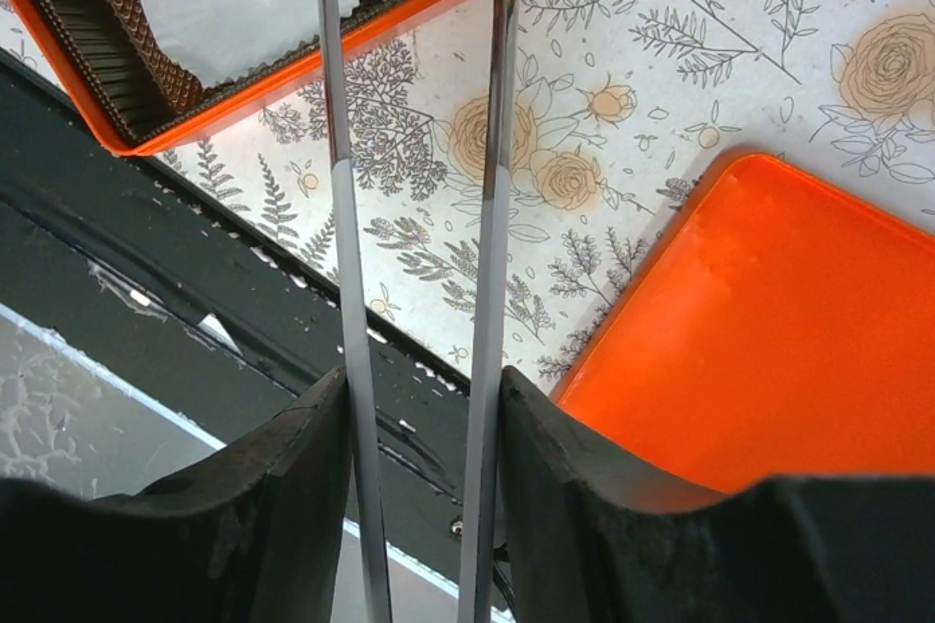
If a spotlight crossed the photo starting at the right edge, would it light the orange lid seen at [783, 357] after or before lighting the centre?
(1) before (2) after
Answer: (1)
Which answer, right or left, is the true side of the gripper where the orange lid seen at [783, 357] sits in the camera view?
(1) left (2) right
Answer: (2)
